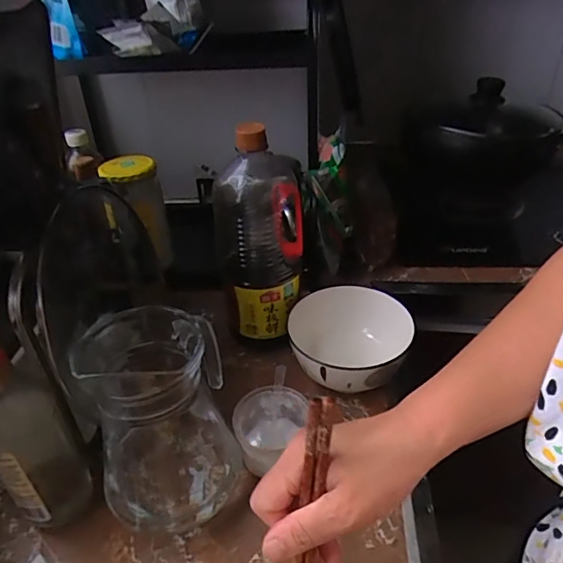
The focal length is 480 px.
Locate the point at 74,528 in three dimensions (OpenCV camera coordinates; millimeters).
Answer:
(-207, 247, 477)

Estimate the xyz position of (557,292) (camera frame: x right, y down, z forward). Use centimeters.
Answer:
(18.8, 0.7, 32.6)

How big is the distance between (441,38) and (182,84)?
0.610 meters

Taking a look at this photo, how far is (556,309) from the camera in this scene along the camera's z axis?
313 mm

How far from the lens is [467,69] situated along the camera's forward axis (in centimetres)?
103.9

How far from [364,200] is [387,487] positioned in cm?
53.5

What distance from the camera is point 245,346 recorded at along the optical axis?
26.30 inches

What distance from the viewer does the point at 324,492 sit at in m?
0.286

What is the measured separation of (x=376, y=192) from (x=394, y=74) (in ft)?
1.245

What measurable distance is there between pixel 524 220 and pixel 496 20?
1.464ft

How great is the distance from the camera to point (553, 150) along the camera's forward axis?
0.851m

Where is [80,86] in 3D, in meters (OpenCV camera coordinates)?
(-0.291, -0.281, 0.689)

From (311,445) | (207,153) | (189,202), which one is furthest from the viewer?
(189,202)

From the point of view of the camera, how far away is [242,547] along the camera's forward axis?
44.8 cm

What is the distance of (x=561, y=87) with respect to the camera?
106.4cm

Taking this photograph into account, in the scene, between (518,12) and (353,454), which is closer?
(353,454)

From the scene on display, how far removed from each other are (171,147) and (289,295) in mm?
406

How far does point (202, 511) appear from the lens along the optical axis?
44.9 cm

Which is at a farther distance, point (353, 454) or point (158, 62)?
point (158, 62)

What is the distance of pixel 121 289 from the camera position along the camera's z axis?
2.189ft

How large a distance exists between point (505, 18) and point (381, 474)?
1.072 m

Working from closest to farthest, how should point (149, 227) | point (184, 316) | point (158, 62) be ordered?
point (184, 316) → point (158, 62) → point (149, 227)
